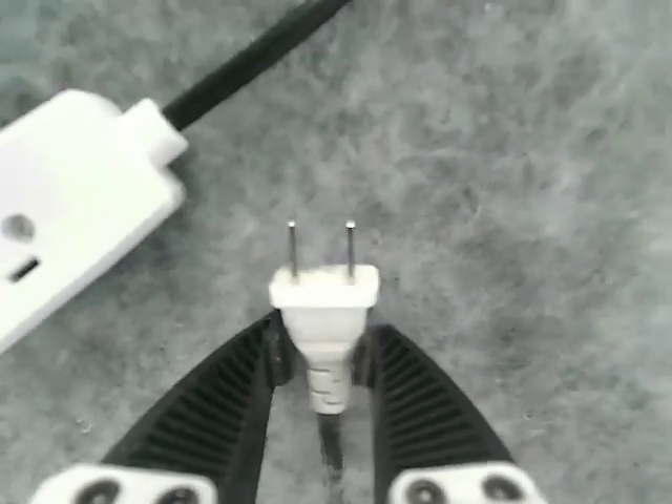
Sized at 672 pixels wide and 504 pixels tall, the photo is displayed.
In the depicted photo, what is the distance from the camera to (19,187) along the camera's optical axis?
3.25 inches

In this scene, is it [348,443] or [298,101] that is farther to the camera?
[348,443]

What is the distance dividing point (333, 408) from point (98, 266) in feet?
0.220

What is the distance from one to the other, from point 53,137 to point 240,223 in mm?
39

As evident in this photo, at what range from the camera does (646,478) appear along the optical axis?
13.6 centimetres

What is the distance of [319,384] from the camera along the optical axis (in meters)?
0.118

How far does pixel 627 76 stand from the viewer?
0.100 meters

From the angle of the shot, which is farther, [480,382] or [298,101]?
[480,382]

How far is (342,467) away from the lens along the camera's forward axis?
0.428 feet

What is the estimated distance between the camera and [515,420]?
0.127m

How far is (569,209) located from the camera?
0.109 m

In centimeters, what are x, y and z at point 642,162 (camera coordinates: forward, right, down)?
(10.6, 6.6, -2.0)

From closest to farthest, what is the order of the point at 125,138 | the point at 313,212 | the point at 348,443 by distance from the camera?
1. the point at 125,138
2. the point at 313,212
3. the point at 348,443

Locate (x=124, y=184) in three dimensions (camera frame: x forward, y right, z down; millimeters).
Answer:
(86, -40, -12)

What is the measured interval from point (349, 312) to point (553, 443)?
72mm

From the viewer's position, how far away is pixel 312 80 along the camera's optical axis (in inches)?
3.83

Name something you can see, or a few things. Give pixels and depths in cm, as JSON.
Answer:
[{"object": "white two-prong plug", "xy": [320, 298], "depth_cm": 10.5}, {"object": "white socket", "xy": [75, 201], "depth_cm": 8.4}, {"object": "counter", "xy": [525, 159], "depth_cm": 10.5}]

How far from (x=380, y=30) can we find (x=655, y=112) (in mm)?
63
